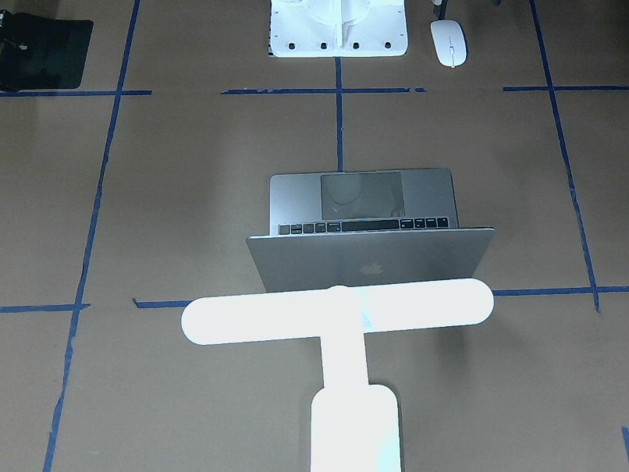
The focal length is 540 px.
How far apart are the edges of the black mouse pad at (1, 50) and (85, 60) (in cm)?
13.6
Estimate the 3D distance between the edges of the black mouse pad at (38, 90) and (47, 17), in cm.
16.2
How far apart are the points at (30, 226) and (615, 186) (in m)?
0.973
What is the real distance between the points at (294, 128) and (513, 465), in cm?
64.9
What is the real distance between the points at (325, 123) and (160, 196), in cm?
30.8
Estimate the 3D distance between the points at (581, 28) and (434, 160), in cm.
44.6
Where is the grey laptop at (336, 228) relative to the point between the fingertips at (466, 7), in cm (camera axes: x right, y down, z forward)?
-19.3, 31.5, 10.0
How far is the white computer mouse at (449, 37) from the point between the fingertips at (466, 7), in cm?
26.1
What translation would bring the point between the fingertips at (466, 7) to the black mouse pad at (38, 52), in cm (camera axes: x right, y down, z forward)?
-75.8, -1.3, 23.0
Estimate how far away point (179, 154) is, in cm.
92.8
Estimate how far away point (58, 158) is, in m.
0.918
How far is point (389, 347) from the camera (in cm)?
80.7
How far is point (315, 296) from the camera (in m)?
0.476
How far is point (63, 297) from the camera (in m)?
0.817
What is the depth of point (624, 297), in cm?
85.4
